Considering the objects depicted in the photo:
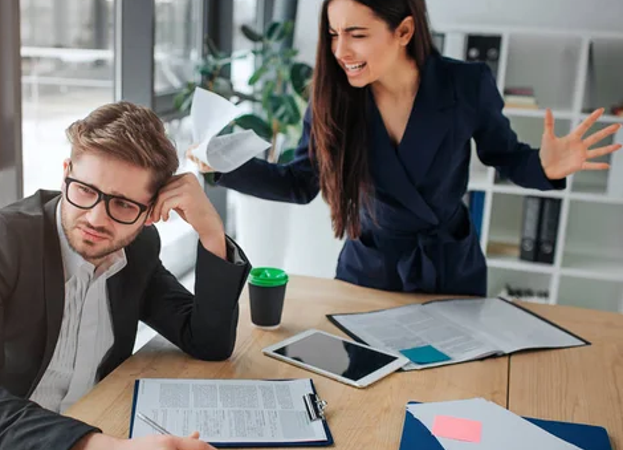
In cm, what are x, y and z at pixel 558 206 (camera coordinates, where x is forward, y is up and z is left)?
(351, 8, -107)

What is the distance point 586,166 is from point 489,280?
190 cm

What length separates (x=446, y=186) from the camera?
2063mm

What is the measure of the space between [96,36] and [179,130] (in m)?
0.88

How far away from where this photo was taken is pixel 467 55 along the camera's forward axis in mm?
3483

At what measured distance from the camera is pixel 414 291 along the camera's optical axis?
2.06 m

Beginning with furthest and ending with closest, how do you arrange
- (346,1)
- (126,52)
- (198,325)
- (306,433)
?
(126,52) → (346,1) → (198,325) → (306,433)

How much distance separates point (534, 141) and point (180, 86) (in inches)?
66.3

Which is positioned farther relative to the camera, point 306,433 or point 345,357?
point 345,357

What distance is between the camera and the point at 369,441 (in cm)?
130

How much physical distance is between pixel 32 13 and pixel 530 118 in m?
2.17

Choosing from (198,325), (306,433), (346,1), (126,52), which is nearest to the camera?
(306,433)

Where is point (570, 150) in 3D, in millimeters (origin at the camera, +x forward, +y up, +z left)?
(1954, 178, -623)

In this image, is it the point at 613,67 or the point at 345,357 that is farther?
the point at 613,67

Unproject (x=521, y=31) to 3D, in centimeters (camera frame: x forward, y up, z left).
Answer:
(340, 81, -88)

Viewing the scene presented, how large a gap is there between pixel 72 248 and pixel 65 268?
0.17 ft

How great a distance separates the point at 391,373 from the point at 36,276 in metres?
0.69

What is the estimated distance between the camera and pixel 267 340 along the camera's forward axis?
5.56 feet

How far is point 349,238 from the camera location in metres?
2.13

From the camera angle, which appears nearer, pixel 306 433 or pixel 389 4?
pixel 306 433

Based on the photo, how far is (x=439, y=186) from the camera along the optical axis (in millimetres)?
2058

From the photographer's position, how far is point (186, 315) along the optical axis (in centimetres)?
162

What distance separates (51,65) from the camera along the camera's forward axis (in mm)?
3093
